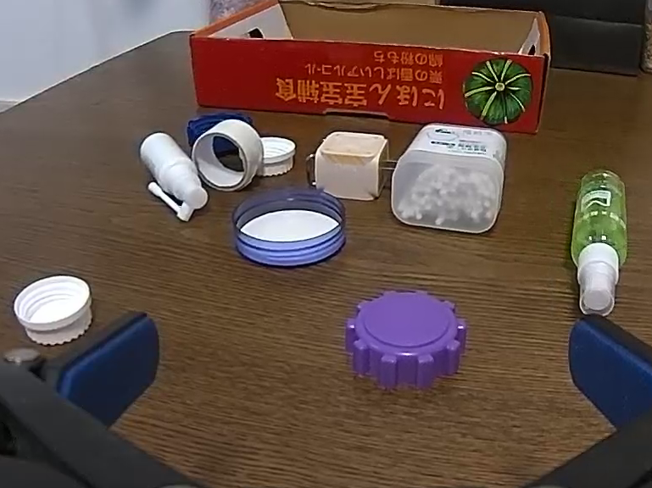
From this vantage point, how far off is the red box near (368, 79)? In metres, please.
It's 0.548 m away.
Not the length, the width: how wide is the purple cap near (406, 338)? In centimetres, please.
Somewhere near 5.3 cm.
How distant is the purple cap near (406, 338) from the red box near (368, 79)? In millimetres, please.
321 mm
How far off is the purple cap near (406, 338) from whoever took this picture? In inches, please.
Around 10.4 in.
